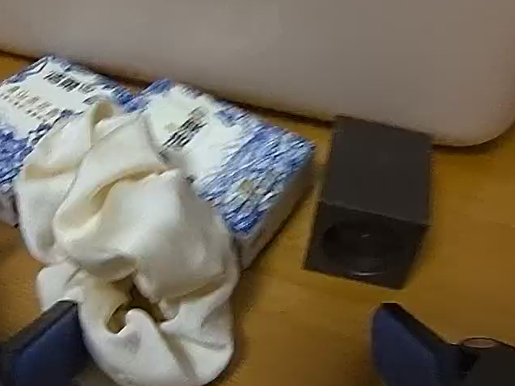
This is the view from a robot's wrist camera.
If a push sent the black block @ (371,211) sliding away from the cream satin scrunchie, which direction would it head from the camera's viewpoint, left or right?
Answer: right
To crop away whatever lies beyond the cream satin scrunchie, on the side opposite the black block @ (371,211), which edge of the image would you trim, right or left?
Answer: left
